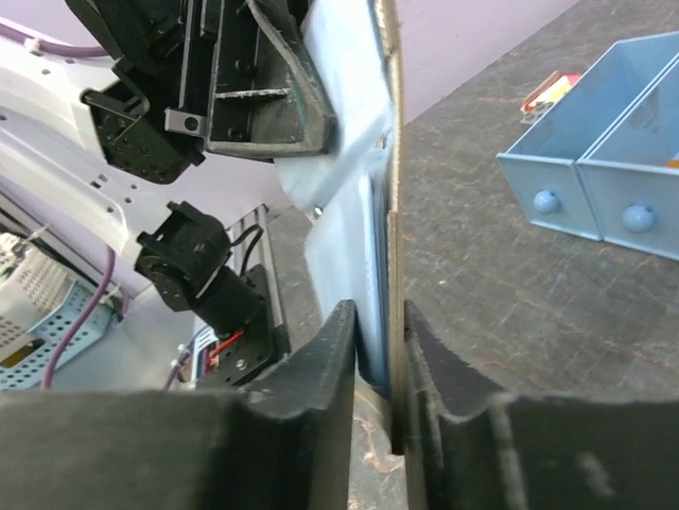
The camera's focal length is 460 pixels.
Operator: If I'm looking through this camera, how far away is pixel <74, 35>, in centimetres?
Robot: About 64.2 cm
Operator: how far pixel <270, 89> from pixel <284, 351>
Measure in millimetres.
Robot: About 328 mm
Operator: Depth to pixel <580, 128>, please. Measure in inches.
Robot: About 15.0 in
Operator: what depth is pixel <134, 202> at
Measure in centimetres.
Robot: About 45.2 cm
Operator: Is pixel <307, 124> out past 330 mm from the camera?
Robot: Nope
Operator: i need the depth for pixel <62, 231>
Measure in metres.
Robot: About 0.763 m
